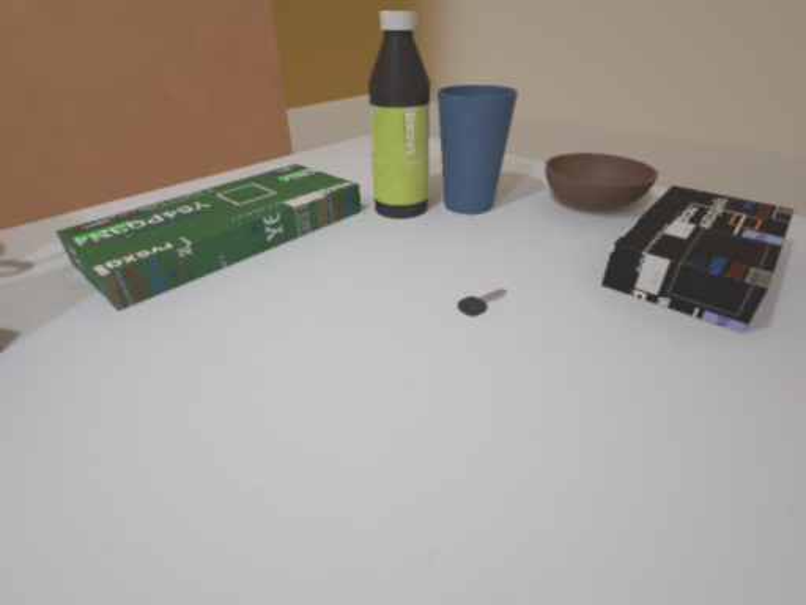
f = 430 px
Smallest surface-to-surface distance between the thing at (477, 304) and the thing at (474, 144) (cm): 14.4
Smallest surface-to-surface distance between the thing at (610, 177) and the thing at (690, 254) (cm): 1.6
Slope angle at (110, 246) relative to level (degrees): 0
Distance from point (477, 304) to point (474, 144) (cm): 17.4
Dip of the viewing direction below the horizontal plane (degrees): 34
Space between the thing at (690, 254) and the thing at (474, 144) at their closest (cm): 13.8
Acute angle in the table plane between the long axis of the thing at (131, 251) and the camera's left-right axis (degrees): 48
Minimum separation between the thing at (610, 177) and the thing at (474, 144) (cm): 4.8
